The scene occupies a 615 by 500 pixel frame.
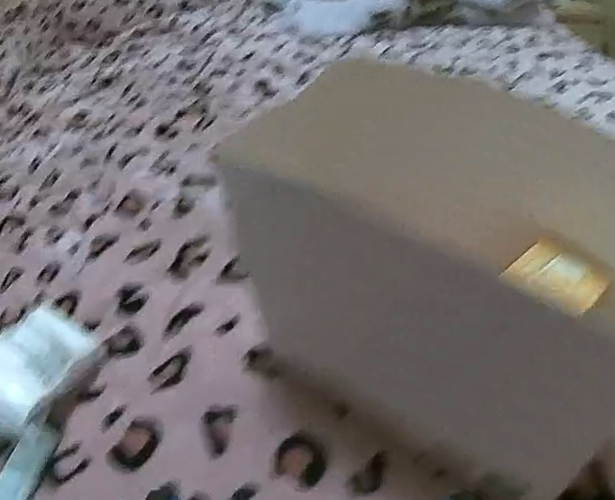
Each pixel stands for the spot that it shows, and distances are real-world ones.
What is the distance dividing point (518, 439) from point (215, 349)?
0.717ft

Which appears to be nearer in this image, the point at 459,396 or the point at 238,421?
the point at 459,396

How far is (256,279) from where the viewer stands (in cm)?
30.5

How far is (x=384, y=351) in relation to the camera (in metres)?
0.260

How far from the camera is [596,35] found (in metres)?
1.520

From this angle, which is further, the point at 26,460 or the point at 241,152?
the point at 26,460

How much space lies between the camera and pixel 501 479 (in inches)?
10.13

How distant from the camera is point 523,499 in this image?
255 mm

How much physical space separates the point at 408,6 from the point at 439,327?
0.872m

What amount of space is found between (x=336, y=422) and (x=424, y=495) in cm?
6.9

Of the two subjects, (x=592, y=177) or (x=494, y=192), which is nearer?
(x=592, y=177)

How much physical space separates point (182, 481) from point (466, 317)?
196mm

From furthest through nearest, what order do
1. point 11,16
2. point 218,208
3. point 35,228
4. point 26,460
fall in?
point 11,16 > point 35,228 > point 218,208 > point 26,460

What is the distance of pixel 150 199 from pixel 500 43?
0.651 meters

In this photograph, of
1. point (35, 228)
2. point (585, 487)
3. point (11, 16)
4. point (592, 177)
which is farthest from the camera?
point (11, 16)

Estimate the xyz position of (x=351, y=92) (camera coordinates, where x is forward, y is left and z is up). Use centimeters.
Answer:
(27.7, -2.2, 8.1)

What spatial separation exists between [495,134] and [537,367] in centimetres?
12.3

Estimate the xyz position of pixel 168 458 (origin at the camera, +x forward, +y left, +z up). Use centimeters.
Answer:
(31.0, 8.5, -12.4)

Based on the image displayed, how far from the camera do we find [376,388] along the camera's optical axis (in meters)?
0.289

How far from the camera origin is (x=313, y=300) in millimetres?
277

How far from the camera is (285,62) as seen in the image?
2.826 ft

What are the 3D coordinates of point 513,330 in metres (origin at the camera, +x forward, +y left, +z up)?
(0.189, -0.074, -0.027)

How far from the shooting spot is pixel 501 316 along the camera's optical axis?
188 millimetres
